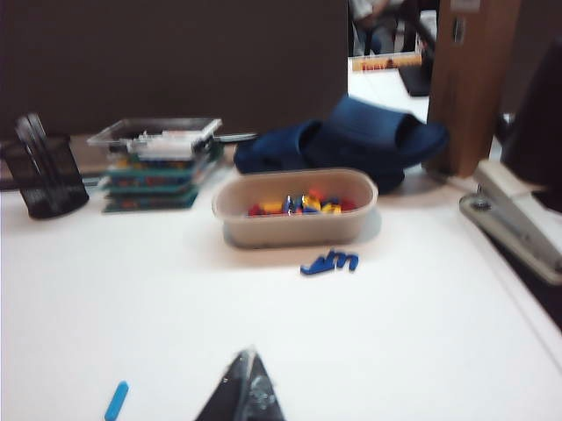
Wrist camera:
Question: what is distance of the stapler at (518, 224) to the camera
(Unit: cm) No need to be exact. Just the number.
Answer: 41

Question: How distant is the blue bar at (115, 400) from point (12, 196), in cm? No need to be exact. Just the number.
Answer: 49

Question: What depth does the camera see the blue bar at (115, 400) at, in cm? No need to be exact. Just the number.
Answer: 30

Question: What distance separates point (212, 322) from the camera, in cm? No need to be exact. Just the number.
Answer: 37

Question: From the camera, how far is point (42, 396), in cm? No need to be exact. Just the number.
Answer: 31

Question: Point (328, 384) or point (209, 72), which one's closer?
Answer: point (328, 384)

Question: point (58, 210) vs point (374, 352), which is further away
Answer: point (58, 210)

Question: please estimate depth for point (12, 196)
(Unit: cm) No need to be exact. Just the number.
Answer: 65

